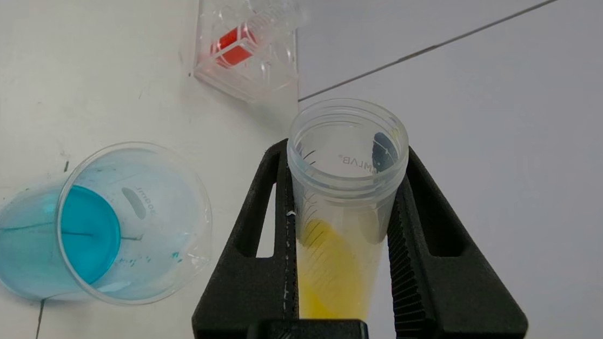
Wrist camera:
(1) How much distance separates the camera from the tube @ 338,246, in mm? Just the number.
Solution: 106
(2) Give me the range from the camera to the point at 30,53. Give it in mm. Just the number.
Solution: 242
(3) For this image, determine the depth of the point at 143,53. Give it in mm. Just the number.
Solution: 314
